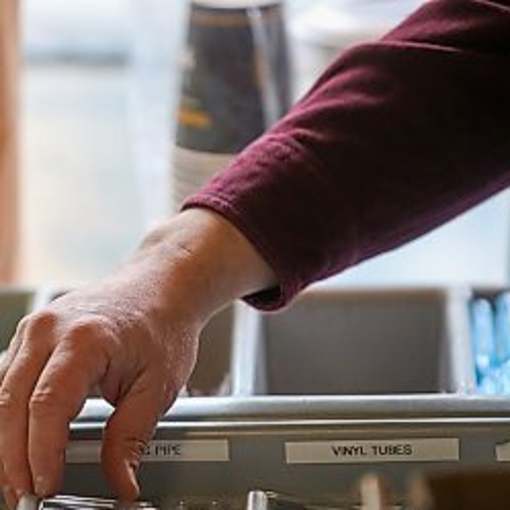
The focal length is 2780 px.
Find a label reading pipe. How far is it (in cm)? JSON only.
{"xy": [154, 451], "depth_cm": 149.4}
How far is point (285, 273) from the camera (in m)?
1.486
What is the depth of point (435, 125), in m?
1.490
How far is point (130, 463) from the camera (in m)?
1.458
